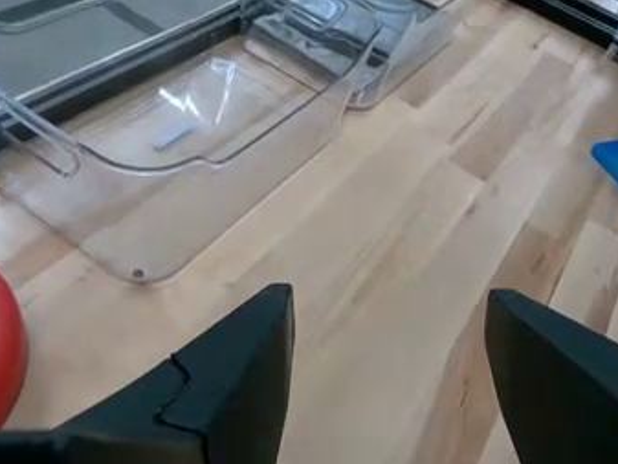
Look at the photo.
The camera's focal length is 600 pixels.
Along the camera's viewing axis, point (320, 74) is 55.5 centimetres out.
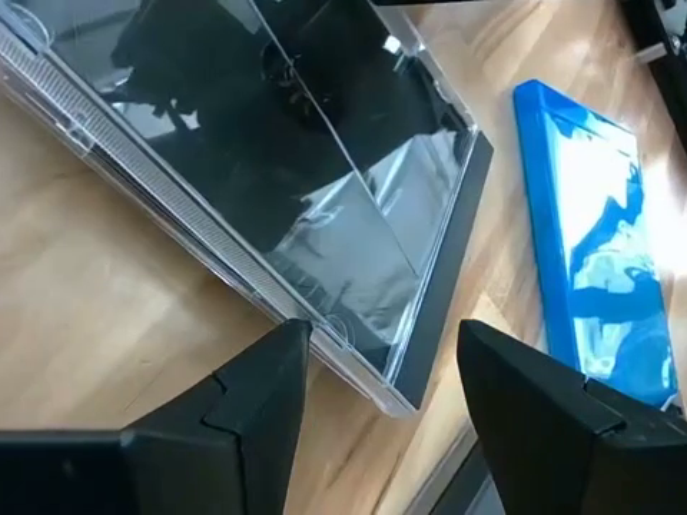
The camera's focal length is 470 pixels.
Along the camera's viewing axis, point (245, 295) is 12.6 centimetres out.
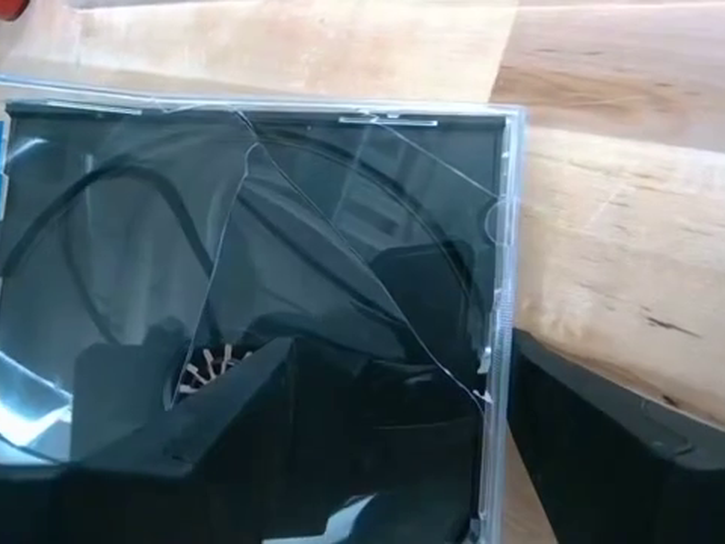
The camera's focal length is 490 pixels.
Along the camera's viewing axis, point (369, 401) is 10.2 centimetres out.
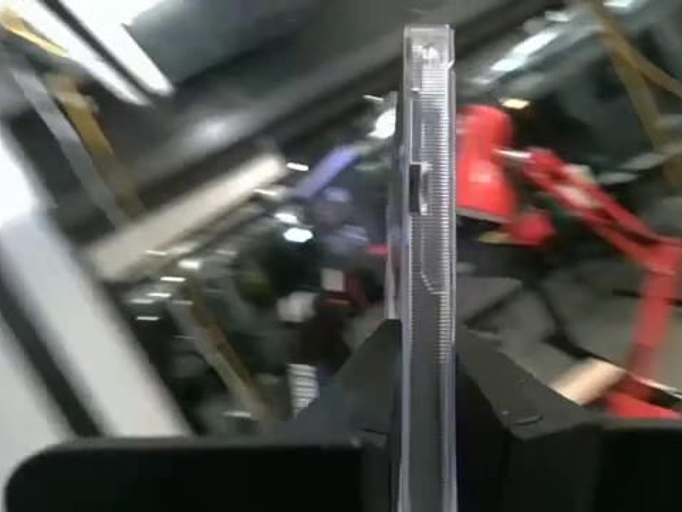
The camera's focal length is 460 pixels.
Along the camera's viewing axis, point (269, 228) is 372.5 centimetres out.
